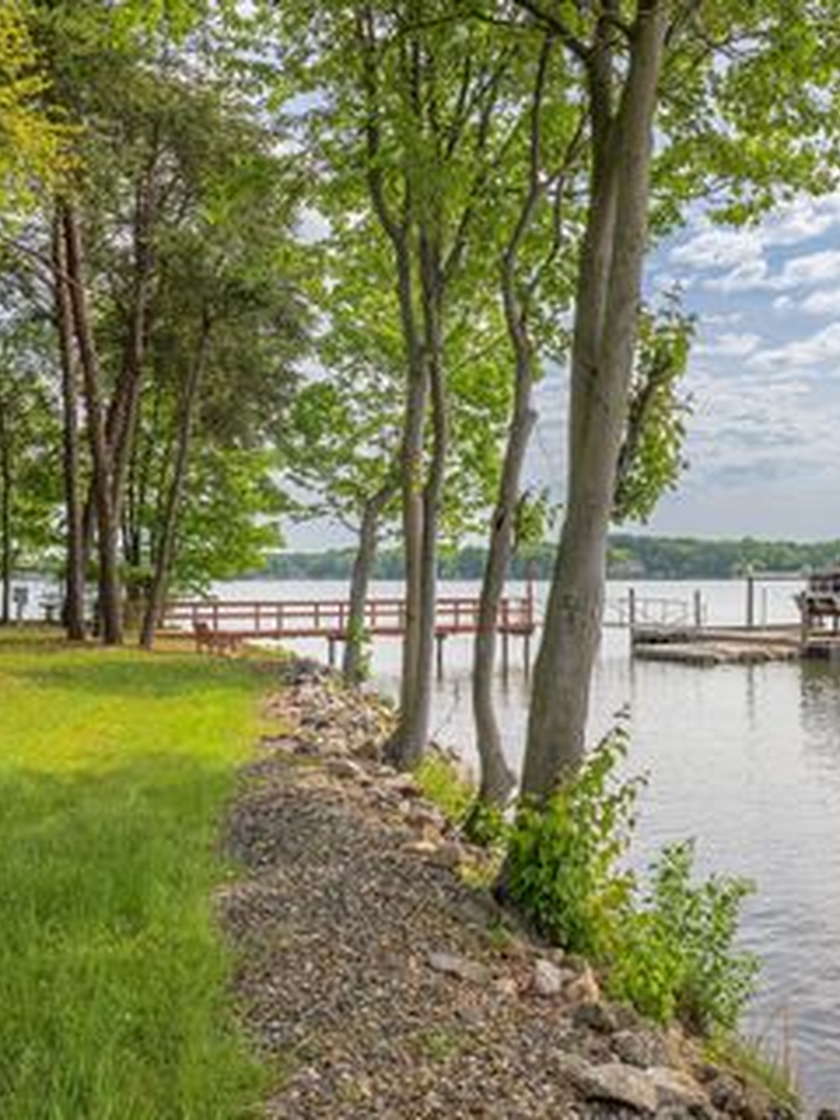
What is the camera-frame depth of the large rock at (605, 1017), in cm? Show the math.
Opposite edges: (580, 1003), (625, 1030)
True size across the line of sight ≈ 28.5 cm
Apparent size = sqrt((625 - 580)^2 + (1030 - 1003)^2) = 52 px
Focal length ≈ 1220 px
Depth = focal length * true size / apparent size = 1220 * 28.5 / 52 = 668.7 cm
